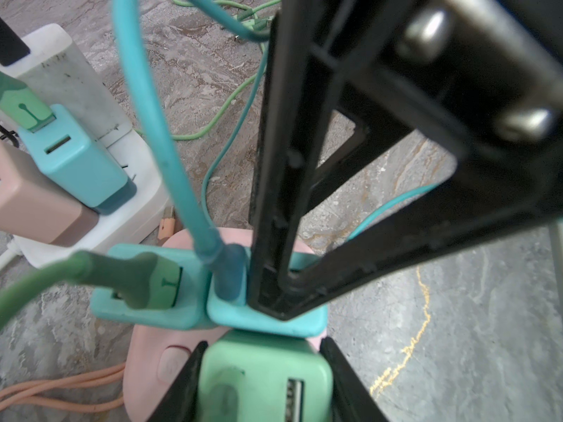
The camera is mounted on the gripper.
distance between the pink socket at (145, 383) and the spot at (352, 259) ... 12 cm
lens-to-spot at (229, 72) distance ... 24 cm
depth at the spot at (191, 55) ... 25 cm
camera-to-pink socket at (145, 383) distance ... 11 cm
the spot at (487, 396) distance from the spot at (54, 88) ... 28 cm
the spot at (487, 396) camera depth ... 14 cm
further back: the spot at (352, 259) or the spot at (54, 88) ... the spot at (54, 88)
